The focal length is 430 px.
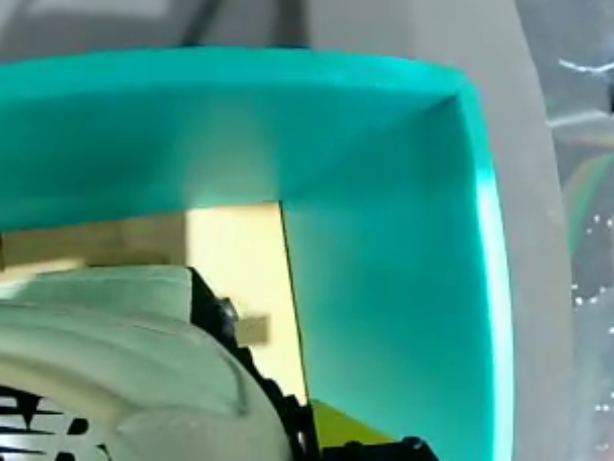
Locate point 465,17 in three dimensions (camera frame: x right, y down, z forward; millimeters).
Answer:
(136, -183, 317)

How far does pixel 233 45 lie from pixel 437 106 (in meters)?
0.158

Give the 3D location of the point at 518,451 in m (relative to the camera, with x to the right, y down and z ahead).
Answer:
(0.189, 0.193, 0.308)

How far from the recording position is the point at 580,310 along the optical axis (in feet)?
5.412

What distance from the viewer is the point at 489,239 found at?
0.349 feet

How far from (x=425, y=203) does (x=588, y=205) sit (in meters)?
2.066

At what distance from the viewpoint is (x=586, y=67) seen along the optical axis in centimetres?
184.3

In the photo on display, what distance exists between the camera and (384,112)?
0.114 meters

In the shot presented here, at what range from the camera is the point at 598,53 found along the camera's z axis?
1.957 meters

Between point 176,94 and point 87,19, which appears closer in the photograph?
point 176,94

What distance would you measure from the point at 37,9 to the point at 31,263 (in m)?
0.143

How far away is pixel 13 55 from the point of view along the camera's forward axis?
176 mm

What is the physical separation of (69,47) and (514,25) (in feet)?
1.244

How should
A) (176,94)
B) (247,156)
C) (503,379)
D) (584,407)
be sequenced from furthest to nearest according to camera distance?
(584,407) > (247,156) > (503,379) > (176,94)

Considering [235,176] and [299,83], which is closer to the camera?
[299,83]

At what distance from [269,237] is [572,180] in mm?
1902

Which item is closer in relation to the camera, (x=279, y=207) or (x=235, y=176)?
(x=235, y=176)

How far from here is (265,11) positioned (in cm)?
23.9

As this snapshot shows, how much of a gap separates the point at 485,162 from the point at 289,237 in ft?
0.424

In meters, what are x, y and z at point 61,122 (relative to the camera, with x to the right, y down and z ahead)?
(-0.052, -0.023, 0.078)

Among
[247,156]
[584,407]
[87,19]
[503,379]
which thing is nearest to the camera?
[503,379]

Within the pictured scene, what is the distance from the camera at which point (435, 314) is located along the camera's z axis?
126 millimetres

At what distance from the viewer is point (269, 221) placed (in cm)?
22.5
